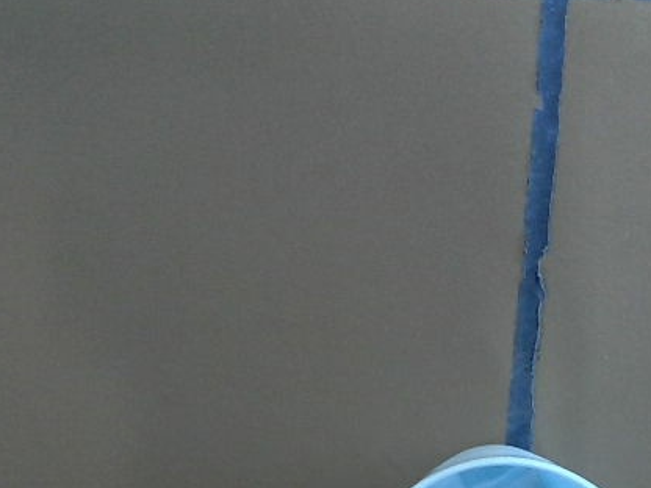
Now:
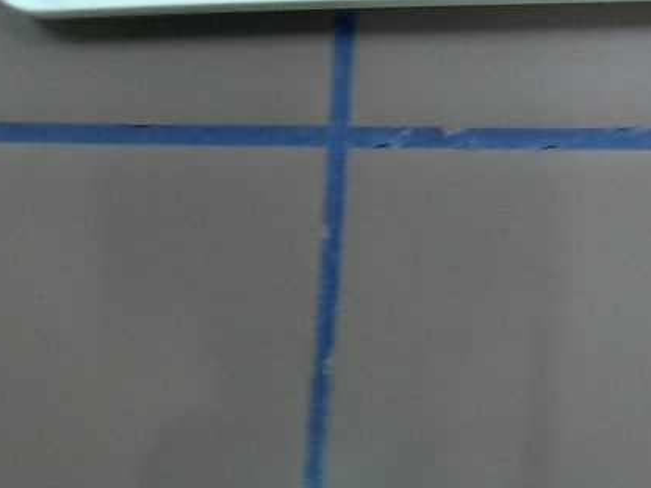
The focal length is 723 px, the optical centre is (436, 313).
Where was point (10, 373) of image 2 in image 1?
[290, 249]
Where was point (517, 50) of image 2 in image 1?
out of view
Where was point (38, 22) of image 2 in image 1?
out of view
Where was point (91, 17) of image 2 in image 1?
out of view
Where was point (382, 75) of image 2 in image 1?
out of view
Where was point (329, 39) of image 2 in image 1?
out of view
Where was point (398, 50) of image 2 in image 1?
out of view
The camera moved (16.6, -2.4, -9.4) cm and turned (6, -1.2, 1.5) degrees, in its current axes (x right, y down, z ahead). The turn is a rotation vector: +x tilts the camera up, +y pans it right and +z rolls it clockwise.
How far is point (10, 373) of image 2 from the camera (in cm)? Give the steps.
Match in image 1: (290, 249)
Lens distortion: small
Without the rotation = (290, 249) rotated by (-6, 1.2, -1.5) degrees = (306, 329)
Disparity in x = 306 - 10 = 296 px
Pixels from centre = 306 - 436 = -130 px
Depth = (focal length × move right - pixels from centre × move ahead) / disparity = (723 × 16.6 - (-130) × (-9.4)) / 296 = (12001.8 - 1222) / 296 = 10779.8 / 296 = 36.4 cm
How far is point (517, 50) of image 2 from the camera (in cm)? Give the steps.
Match in image 1: out of view, so can't triangulate
Depth by eye ≈ 36.1 cm
